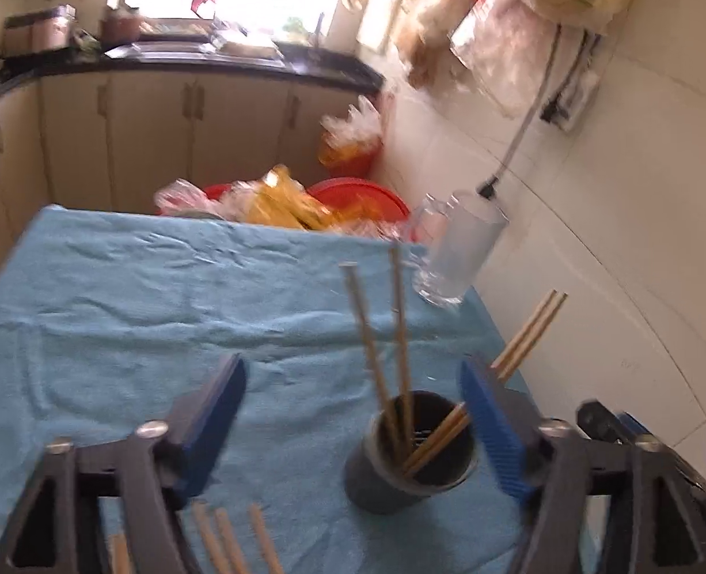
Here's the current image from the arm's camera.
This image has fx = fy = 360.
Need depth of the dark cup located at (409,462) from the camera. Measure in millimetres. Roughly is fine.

251

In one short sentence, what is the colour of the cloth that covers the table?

The cloth that covers the table is blue.

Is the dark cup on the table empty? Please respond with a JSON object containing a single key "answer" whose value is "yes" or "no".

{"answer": "no"}

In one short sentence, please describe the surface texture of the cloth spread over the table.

The cloth has a wrinkled surface with visible creases.

